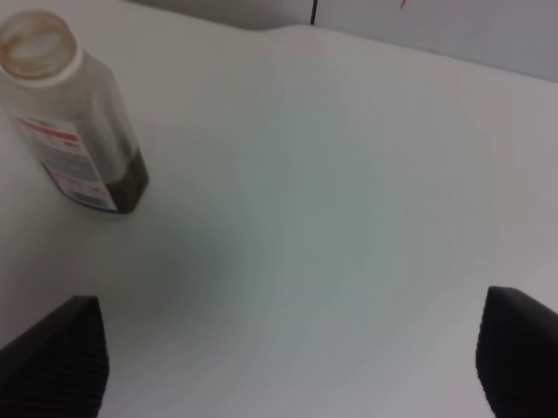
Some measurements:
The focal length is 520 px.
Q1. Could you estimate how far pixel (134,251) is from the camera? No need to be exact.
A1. About 38cm

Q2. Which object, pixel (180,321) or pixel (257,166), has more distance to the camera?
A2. Pixel (257,166)

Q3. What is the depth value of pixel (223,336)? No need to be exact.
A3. About 35cm

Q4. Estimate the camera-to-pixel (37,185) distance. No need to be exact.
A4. About 40cm

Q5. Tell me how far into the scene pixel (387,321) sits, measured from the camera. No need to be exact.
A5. About 36cm

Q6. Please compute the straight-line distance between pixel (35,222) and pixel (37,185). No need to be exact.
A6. About 3cm

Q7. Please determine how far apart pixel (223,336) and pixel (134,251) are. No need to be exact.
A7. About 9cm

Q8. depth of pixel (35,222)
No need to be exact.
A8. About 38cm

